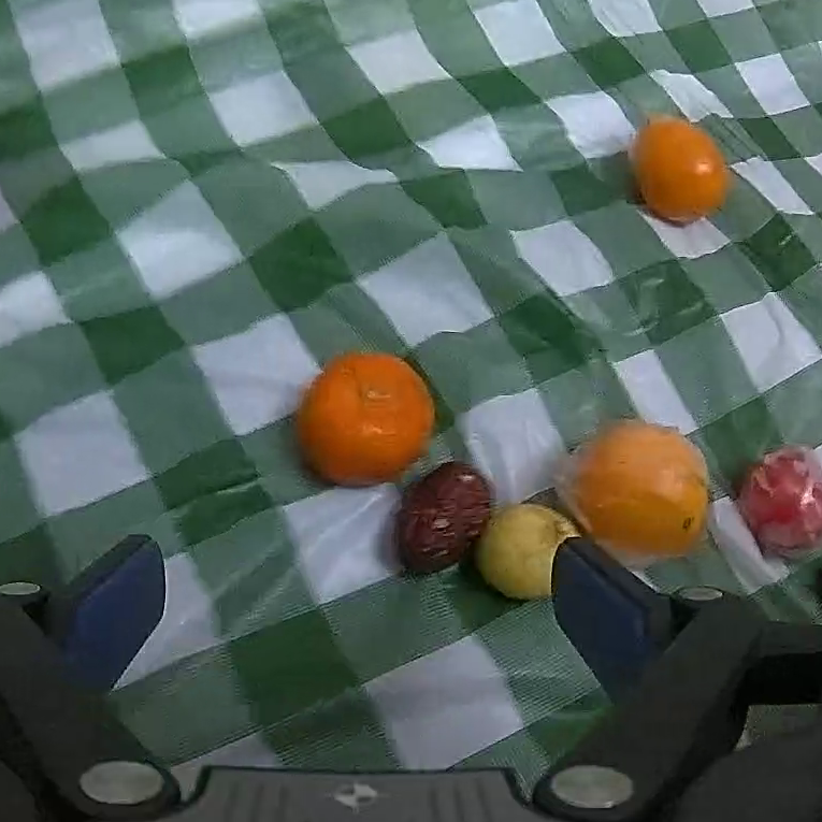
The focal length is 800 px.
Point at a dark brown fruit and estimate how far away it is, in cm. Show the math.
Location: (442, 514)
Endpoints: (399, 558), (481, 476)
Size in pixels = sqrt((481 - 399)**2 + (558 - 476)**2) = 116 px
True size ~ 3.1 cm
Depth = focal length * true size / size in pixels = 800 * 3.1 / 116 = 21.4 cm
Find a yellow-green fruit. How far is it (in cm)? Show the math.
Location: (514, 552)
Endpoints: (502, 594), (543, 506)
Size in pixels = sqrt((543 - 502)**2 + (594 - 506)**2) = 97 px
True size ~ 2.6 cm
Depth = focal length * true size / size in pixels = 800 * 2.6 / 97 = 21.4 cm
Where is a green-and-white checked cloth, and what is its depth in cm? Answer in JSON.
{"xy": [30, 48], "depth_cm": 27.5}
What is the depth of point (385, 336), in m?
0.247
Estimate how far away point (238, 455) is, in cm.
22.5
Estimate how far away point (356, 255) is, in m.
0.258
